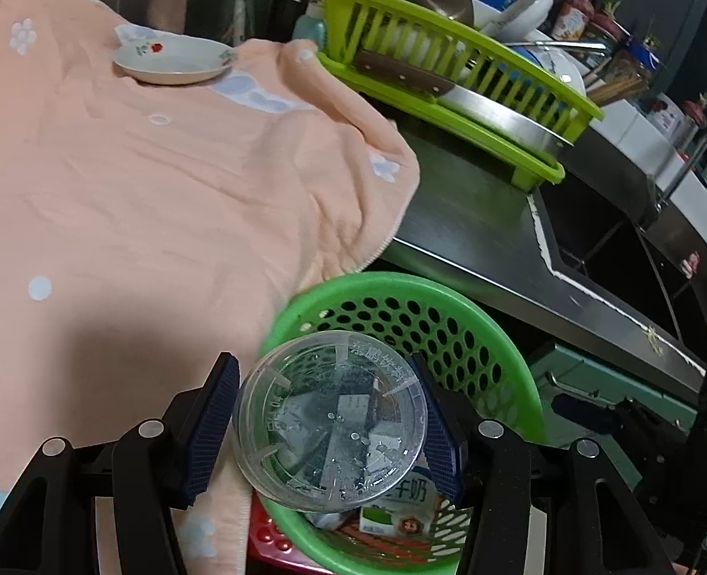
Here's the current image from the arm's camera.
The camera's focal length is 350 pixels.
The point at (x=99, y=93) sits 28.2 cm from the camera.
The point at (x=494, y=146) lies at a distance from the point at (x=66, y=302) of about 48.9 cm.
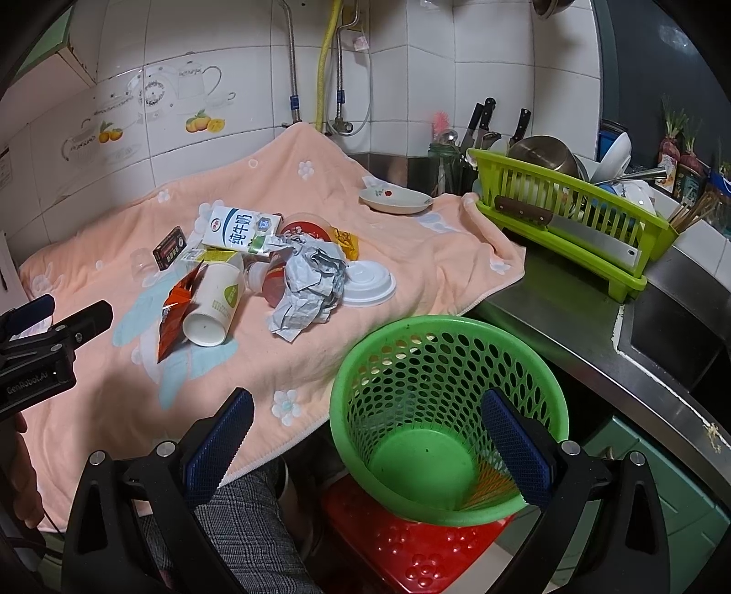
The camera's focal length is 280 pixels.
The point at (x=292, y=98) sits 55.0 cm from the camera.
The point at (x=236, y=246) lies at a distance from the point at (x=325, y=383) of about 21.8 cm.
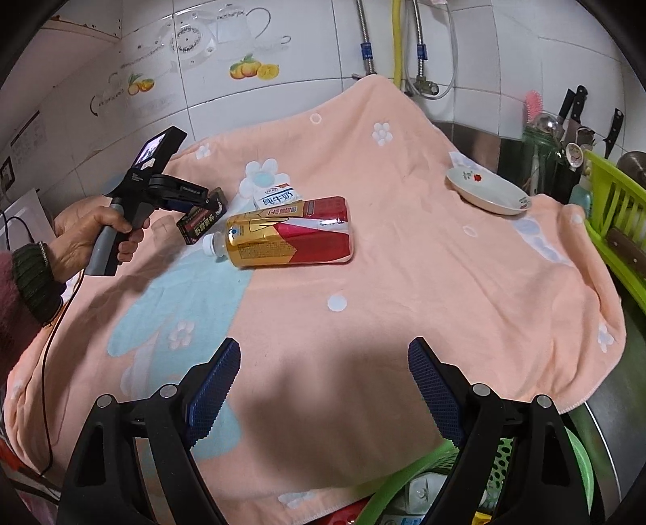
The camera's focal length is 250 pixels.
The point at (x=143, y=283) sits 30.2 cm from the camera.
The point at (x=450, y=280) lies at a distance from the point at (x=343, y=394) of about 16.3 cm.
